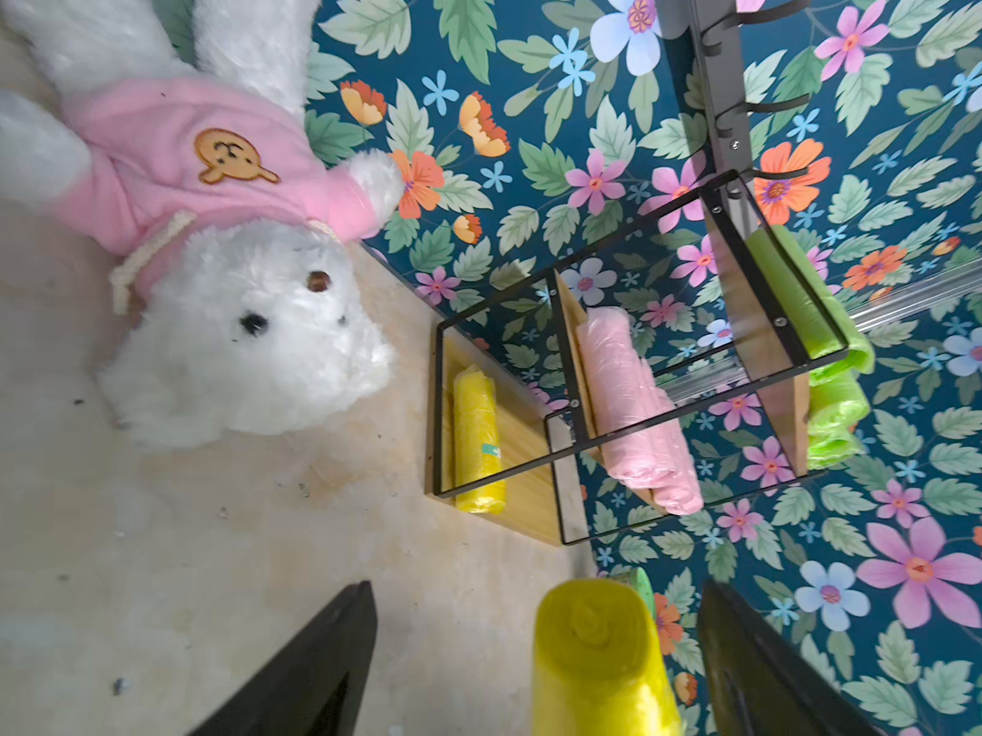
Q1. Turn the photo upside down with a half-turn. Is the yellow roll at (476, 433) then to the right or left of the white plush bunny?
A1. Left.

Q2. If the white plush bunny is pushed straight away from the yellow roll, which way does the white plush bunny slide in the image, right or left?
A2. Left.

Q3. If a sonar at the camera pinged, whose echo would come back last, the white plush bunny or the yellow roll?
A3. The yellow roll.

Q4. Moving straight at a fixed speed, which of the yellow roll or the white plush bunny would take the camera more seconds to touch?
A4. The yellow roll.

